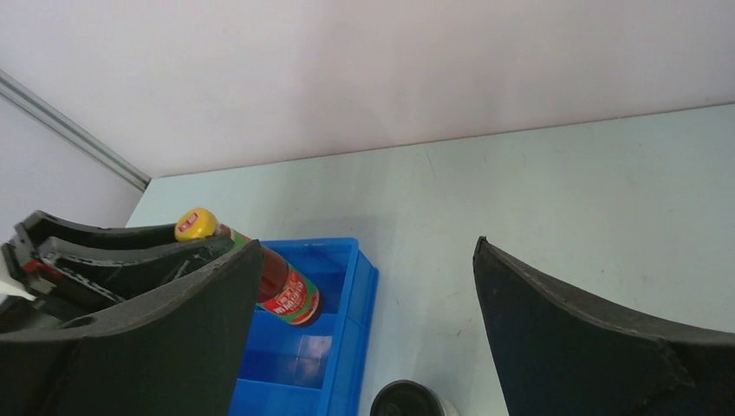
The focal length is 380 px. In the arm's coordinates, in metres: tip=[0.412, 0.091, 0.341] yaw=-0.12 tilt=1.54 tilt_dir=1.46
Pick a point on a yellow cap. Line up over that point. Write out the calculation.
Yellow cap: pixel (198, 223)
Going straight down, the gripper lands at: (483, 396)
Gap right in the image: about -0.166 m
Gap up in the image: about 0.092 m
Image right, in the arm's axes = (cos(yaw), sin(yaw)) = (cos(-0.12), sin(-0.12)) = (0.993, -0.120)
Image up, in the arm's axes = (-sin(yaw), cos(yaw)) = (0.120, 0.993)
Move = gap right * image right + gap up * image up = -0.166 * (0.993, -0.120) + 0.092 * (0.120, 0.993) = (-0.154, 0.111) m
Target = tip + move = (0.412, 0.091) + (-0.154, 0.111) = (0.258, 0.202) m
Distance to move = sqrt((-0.154)^2 + 0.111^2) = 0.190 m
Lined up already (within 0.02 m)? 0.190 >= 0.02, so no
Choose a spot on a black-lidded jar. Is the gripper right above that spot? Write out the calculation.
Black-lidded jar: pixel (404, 399)
Going straight down, the gripper lands at: (483, 396)
Gap right in the image: about -0.052 m
Gap up in the image: about -0.016 m
Image right, in the arm's axes = (cos(yaw), sin(yaw)) = (cos(-0.12), sin(-0.12)) = (0.993, -0.120)
Image up, in the arm's axes = (-sin(yaw), cos(yaw)) = (0.120, 0.993)
Move = gap right * image right + gap up * image up = -0.052 * (0.993, -0.120) + (-0.016) * (0.120, 0.993) = (-0.054, -0.010) m
Target = tip + move = (0.412, 0.091) + (-0.054, -0.010) = (0.358, 0.081) m
Distance to move = sqrt((-0.054)^2 + (-0.010)^2) = 0.055 m
Lined up (within 0.02 m)? 0.055 >= 0.02, so no
